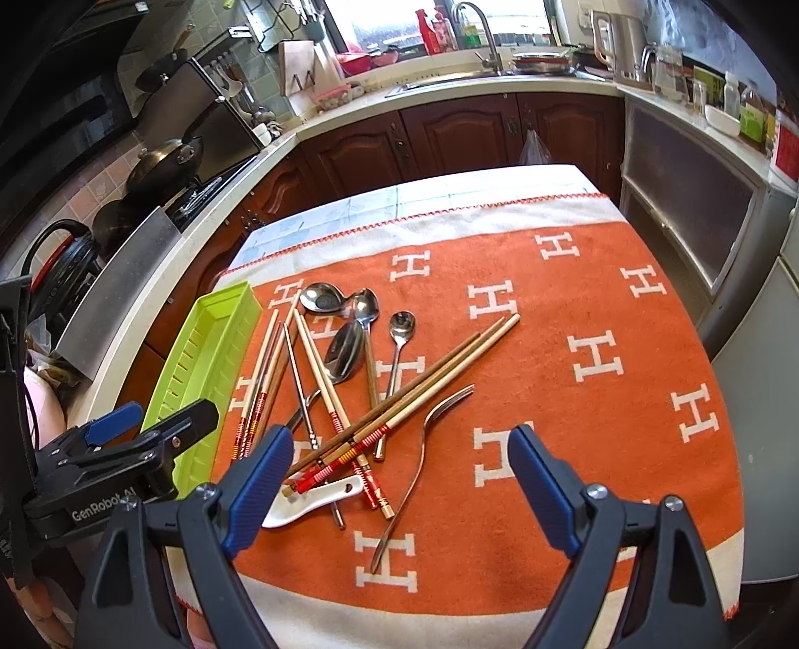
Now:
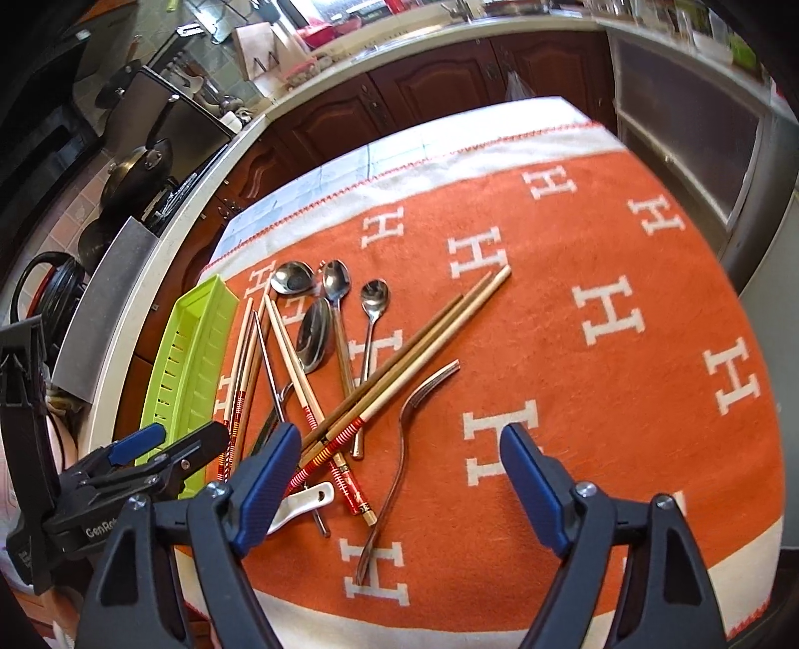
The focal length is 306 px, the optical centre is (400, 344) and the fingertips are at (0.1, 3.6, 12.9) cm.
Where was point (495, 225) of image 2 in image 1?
[509, 278]
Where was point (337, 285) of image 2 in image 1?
[367, 311]
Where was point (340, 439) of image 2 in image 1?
[367, 441]
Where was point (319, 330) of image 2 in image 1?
[350, 348]
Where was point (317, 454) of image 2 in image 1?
[343, 453]
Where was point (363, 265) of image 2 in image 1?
[392, 296]
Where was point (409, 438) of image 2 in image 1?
[427, 445]
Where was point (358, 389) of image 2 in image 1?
[384, 402]
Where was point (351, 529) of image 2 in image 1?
[367, 523]
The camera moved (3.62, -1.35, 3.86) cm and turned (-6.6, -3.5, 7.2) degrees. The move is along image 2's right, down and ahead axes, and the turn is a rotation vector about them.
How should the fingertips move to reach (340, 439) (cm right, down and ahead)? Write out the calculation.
Match in image 1: (367, 441)
Lens distortion: small
Without the rotation = (367, 441) rotated by (6.6, 3.5, -7.2) degrees = (396, 405)
Shift in x = 396 - 340 = 56 px
Pixels from centre = 396 - 400 = -4 px
Depth = (focal length · move right - pixels from centre · move ahead) / shift = (306 · 3.62 - (-4) · 3.86) / 56 = (1107.72 - (-15.44)) / 56 = 1123.16 / 56 = 20.1 cm
Right of the camera ≈ -4.1 cm
Down from the camera ≈ 6.5 cm
From the fingertips = (right, down, depth) - fingertips = (-4.1, 6.5, 20.1) - (0.1, 3.6, 12.9) = (-4.2, 2.9, 7.2) cm
Would the fingertips close on that exact spot? no
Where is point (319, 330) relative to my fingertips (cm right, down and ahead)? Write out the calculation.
Match in image 1: (350, 348)
Lens distortion: small
Without the rotation = (350, 348) rotated by (6.6, 3.5, -7.2) degrees = (368, 318)
Shift in x = 368 - 319 = 49 px
Pixels from centre = 368 - 400 = -32 px
Depth = (focal length · move right - pixels from centre · move ahead) / shift = (306 · 3.62 - (-32) · 3.86) / 49 = (1107.72 - (-123.52)) / 49 = 1231.24 / 49 = 25.1 cm
Right of the camera ≈ -6.8 cm
Down from the camera ≈ -1.2 cm
From the fingertips = (right, down, depth) - fingertips = (-6.8, -1.2, 25.1) - (0.1, 3.6, 12.9) = (-6.9, -4.8, 12.2) cm
Would the fingertips close on that exact spot? no
